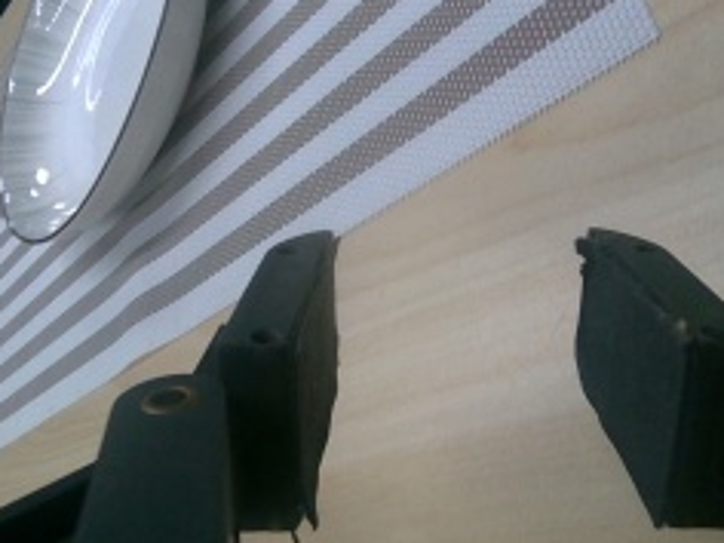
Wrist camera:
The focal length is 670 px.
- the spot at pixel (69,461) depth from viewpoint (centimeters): 31.1
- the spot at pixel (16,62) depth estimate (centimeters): 36.0
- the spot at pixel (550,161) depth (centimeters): 15.2
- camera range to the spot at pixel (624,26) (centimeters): 14.3
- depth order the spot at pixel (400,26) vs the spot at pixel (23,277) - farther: spot at pixel (23,277)
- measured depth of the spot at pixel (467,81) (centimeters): 17.3
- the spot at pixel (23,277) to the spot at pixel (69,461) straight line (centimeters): 13.1
